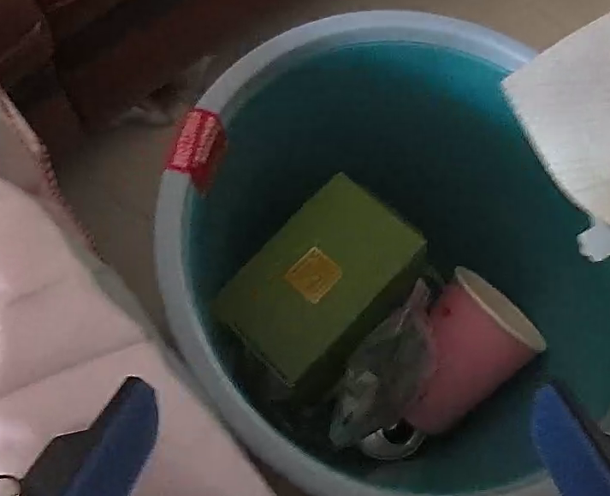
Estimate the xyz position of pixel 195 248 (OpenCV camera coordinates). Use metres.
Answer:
(-0.044, 0.000, 0.208)

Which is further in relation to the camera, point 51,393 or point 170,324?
point 170,324

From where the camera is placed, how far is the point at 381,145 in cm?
31.7

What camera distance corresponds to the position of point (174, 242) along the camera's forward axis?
0.190 metres

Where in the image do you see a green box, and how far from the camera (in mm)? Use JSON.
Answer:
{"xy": [315, 283], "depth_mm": 257}

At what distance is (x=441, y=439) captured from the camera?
31.4 centimetres

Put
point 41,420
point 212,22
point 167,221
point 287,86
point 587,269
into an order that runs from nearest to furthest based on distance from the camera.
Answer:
1. point 41,420
2. point 167,221
3. point 287,86
4. point 587,269
5. point 212,22

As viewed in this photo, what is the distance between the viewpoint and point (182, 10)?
51.5 centimetres

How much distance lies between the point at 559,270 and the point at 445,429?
121 mm

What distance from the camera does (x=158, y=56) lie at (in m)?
0.547

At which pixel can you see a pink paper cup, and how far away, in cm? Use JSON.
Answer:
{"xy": [477, 351], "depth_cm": 27.3}

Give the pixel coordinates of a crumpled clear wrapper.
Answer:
(383, 377)

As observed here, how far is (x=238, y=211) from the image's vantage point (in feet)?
0.852

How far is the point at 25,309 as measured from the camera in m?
0.118

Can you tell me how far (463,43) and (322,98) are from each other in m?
0.079

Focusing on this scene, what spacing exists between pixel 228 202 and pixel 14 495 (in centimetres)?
18.6

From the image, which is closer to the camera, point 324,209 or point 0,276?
point 0,276

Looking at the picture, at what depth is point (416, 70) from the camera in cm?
26.4

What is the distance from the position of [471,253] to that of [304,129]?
0.179m

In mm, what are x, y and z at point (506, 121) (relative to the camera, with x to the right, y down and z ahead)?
(113, -72, 276)
